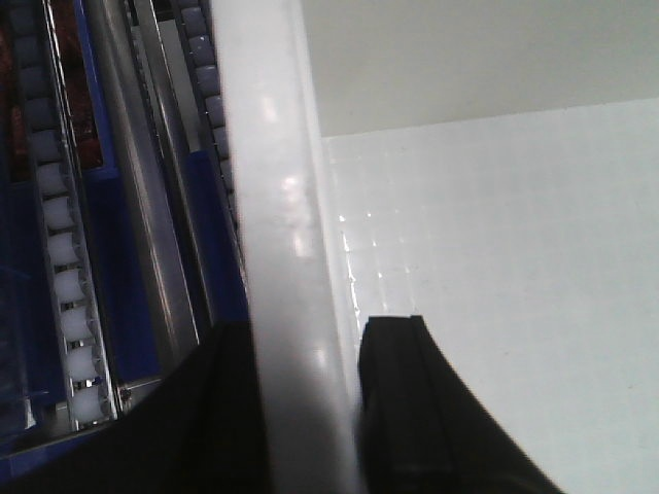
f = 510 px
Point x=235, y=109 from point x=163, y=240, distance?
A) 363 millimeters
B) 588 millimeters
A
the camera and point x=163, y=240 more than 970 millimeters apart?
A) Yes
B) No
B
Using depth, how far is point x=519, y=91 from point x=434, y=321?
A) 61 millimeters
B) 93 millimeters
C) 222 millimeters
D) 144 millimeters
D
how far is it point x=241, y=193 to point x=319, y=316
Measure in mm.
24 millimeters
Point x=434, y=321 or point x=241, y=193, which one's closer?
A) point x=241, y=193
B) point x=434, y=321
A
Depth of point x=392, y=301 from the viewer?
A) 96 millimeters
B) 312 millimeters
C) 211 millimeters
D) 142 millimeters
B
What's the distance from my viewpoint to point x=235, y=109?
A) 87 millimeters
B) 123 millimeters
A
